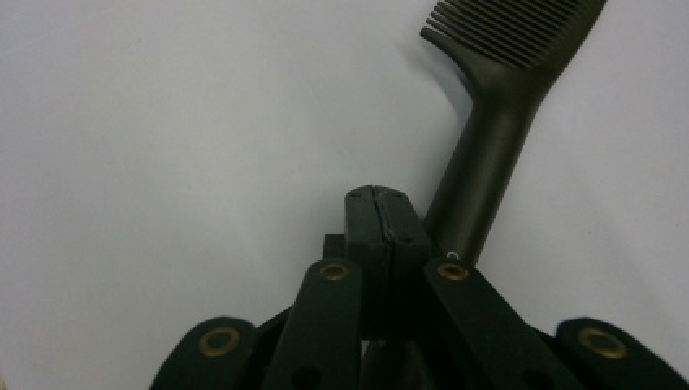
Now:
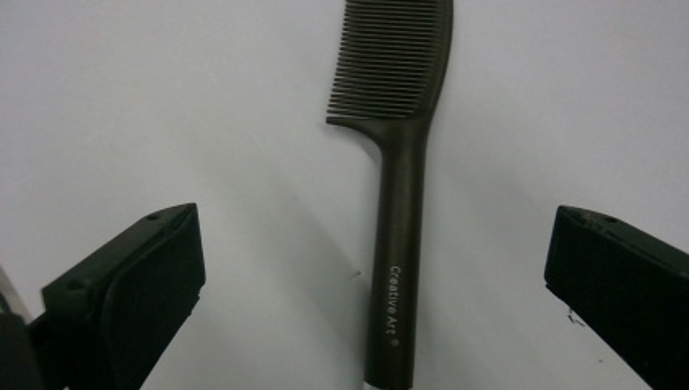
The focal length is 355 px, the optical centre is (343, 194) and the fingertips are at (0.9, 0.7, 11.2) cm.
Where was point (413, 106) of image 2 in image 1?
[534, 61]
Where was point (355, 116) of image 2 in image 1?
[458, 42]
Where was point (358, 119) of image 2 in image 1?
[461, 47]
